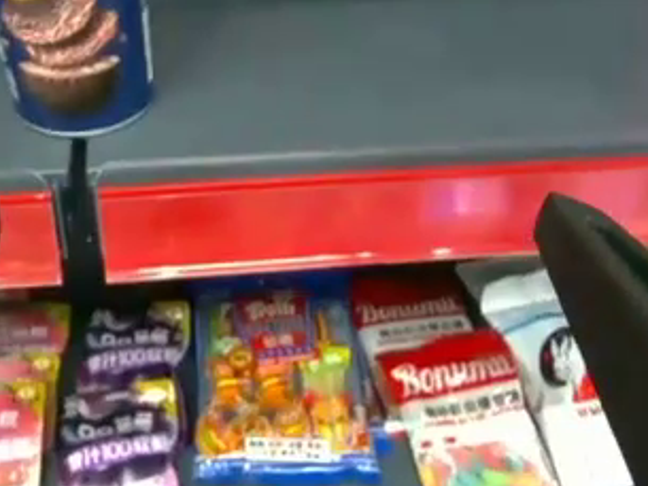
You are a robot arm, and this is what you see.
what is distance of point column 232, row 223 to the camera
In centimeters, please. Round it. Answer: 29
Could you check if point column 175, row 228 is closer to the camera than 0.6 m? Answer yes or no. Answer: Yes
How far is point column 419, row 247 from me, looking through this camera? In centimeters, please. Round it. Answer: 31
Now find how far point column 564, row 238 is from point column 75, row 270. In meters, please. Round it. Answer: 0.22
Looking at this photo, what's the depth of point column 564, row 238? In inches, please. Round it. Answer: 5
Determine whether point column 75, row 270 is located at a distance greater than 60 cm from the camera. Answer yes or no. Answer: No
